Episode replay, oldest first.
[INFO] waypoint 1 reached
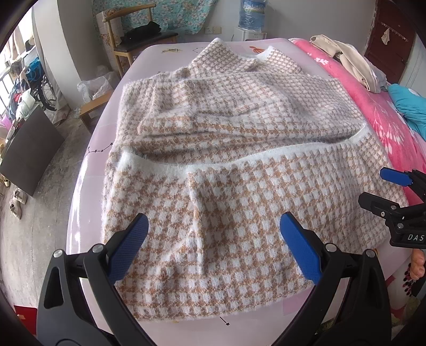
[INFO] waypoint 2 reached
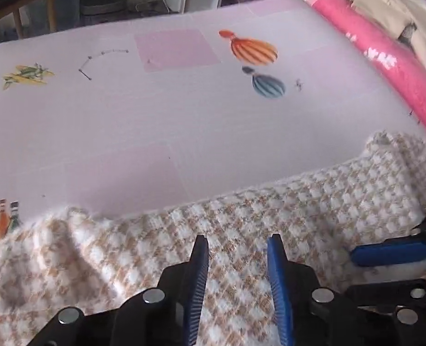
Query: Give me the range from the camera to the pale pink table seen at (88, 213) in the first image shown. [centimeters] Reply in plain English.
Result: Roughly 16.1 centimeters.
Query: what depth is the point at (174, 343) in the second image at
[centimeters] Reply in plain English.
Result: I'd say 6.7 centimeters.
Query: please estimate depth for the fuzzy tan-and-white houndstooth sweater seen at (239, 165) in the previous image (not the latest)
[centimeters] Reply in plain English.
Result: Its depth is about 16.1 centimeters.
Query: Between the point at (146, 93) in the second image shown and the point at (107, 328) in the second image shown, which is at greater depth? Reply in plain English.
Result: The point at (146, 93) in the second image shown, it's more distant.
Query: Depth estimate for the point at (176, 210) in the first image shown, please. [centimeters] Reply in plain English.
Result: The point at (176, 210) in the first image shown sits about 15.0 centimeters away.
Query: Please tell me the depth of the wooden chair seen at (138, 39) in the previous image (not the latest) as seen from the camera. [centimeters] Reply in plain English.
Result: I'd say 79.2 centimeters.
